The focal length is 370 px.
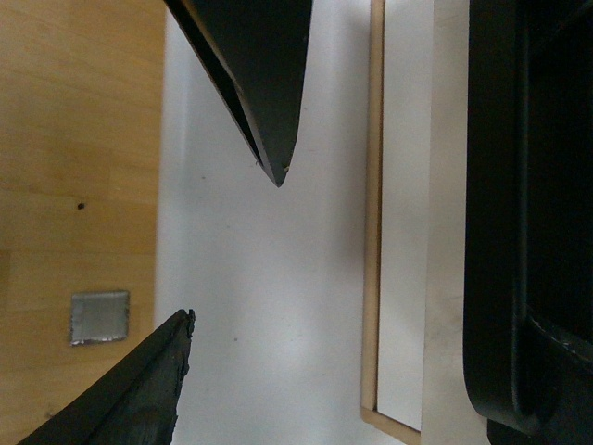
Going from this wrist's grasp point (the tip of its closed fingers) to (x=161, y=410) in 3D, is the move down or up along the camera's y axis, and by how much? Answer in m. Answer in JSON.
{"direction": "down", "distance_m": 0.019}

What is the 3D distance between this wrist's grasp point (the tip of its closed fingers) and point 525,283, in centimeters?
4.8

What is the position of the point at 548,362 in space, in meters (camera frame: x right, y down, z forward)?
(0.055, 0.029, 0.080)

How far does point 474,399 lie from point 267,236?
6.98 inches

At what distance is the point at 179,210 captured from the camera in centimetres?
21.9

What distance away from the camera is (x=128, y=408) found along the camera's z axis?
0.226 feet

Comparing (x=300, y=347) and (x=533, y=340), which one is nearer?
(x=533, y=340)

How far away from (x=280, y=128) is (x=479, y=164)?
0.05 m

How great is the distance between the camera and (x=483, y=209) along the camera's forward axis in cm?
8.8

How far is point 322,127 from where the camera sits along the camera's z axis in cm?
28.4

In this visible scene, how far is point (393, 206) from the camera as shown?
30.5 centimetres

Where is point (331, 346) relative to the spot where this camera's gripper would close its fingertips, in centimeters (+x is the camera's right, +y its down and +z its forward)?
(1.8, 6.7, 17.5)

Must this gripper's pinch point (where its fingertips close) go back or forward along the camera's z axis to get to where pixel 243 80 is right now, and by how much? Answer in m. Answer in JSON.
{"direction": "back", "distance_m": 0.021}

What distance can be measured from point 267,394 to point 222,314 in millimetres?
63

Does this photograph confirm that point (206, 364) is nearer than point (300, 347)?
Yes

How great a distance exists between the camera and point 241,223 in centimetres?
23.8

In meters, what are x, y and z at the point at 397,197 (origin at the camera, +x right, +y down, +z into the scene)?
(0.083, -0.024, 0.303)

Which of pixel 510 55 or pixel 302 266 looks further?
pixel 302 266

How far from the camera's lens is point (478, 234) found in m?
0.09

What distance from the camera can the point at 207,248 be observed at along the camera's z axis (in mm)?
225

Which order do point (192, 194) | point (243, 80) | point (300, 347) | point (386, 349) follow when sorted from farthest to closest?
point (386, 349)
point (300, 347)
point (192, 194)
point (243, 80)

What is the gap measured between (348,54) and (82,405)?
0.31 m

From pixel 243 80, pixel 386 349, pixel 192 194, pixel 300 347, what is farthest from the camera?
pixel 386 349

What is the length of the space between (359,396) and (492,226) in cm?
24.1

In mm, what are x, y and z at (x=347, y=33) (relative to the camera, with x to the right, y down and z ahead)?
(43, -162, 308)

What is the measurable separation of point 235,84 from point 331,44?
248 millimetres

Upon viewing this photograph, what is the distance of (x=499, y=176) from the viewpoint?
86mm
